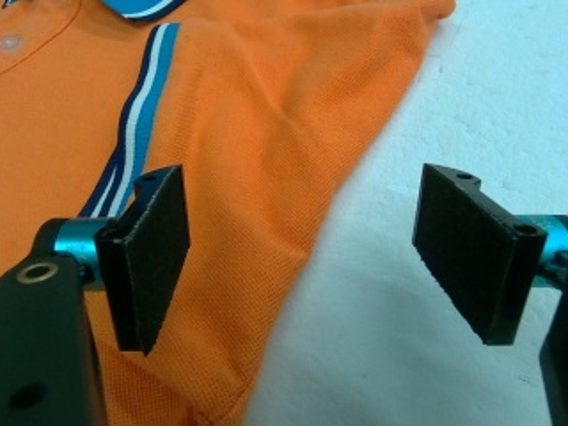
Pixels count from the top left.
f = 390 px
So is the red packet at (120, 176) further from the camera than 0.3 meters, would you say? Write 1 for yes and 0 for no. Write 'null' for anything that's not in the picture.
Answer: null
Any shirt in view? Write 1 for yes and 0 for no.
Answer: 1
